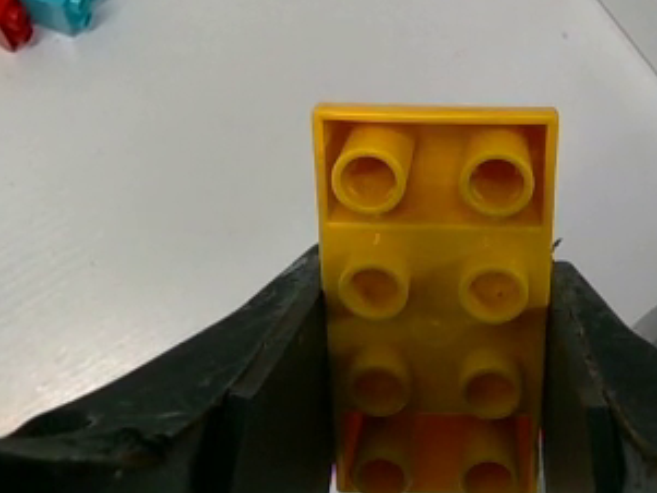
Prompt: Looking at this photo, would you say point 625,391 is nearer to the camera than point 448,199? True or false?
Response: true

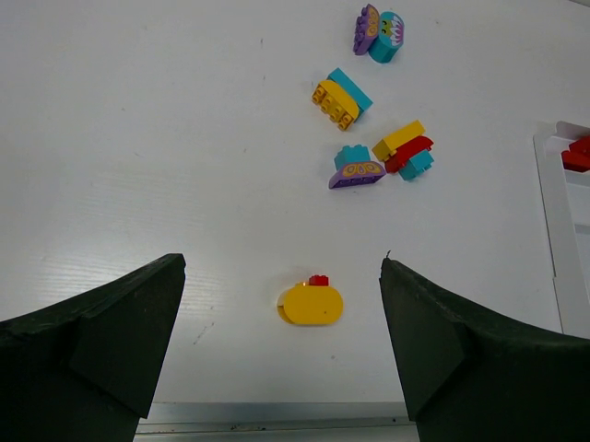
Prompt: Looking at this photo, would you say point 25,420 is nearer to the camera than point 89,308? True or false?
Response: true

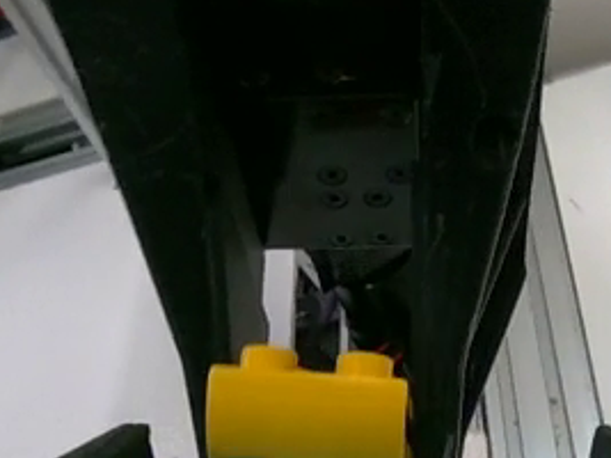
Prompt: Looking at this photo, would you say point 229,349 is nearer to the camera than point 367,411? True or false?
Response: false

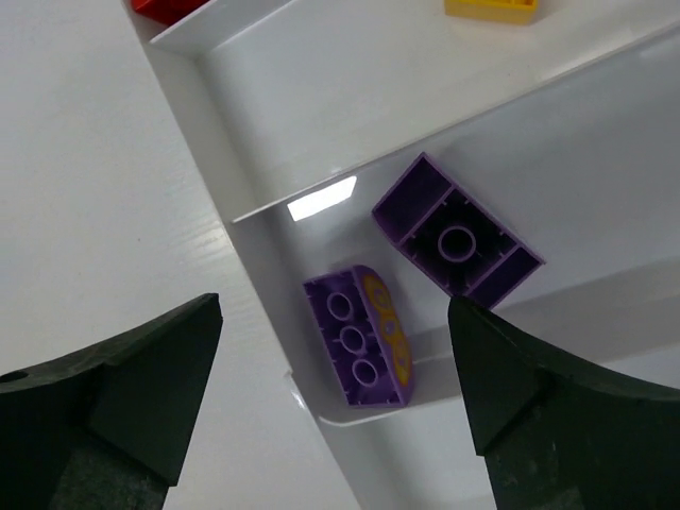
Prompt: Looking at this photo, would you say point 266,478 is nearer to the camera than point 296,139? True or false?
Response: false

